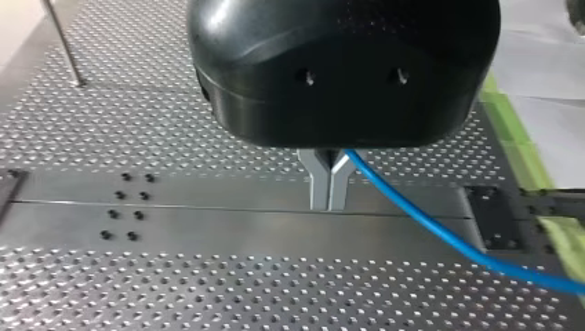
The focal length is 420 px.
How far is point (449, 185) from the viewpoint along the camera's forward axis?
57.3cm

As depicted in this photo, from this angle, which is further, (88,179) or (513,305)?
(88,179)

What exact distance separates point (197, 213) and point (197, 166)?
0.08m

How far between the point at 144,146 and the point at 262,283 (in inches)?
10.63

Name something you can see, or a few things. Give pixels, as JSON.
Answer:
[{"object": "blue cable", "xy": [429, 228]}]

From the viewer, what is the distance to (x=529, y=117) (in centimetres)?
68.1

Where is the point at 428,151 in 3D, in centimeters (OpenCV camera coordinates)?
(19.2, -4.0, 61.6)

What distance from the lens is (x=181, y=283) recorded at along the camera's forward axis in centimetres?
45.9

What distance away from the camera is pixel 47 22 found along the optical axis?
787 mm

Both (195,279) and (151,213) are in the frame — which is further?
(151,213)

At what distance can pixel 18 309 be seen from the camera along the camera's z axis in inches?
16.80

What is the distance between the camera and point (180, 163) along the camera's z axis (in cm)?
57.2

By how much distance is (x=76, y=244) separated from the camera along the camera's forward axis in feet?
1.57

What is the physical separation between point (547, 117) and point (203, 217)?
1.861ft

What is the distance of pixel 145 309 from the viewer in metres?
0.43

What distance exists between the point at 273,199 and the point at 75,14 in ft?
1.94

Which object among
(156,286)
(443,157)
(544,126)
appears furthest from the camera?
(544,126)

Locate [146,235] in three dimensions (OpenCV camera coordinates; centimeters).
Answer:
(-17.7, 6.7, 49.4)
